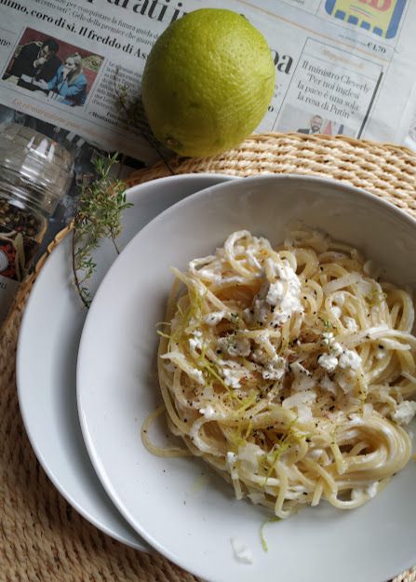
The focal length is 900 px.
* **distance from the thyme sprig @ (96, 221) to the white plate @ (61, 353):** 8.1cm.
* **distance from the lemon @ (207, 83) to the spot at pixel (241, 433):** 20.0cm.
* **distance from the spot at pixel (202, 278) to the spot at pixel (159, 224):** 4.0cm.
